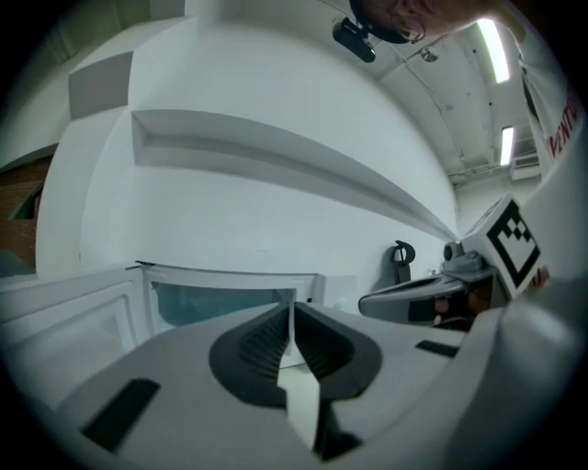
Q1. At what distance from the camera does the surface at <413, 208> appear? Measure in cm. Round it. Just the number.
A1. 100

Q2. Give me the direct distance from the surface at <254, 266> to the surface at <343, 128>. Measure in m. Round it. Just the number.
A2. 0.72

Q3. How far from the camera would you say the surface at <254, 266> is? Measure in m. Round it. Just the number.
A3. 0.50

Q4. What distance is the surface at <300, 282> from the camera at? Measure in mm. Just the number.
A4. 271

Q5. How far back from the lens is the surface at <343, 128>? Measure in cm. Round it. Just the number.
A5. 53

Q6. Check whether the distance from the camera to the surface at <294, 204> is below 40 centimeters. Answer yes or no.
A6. no

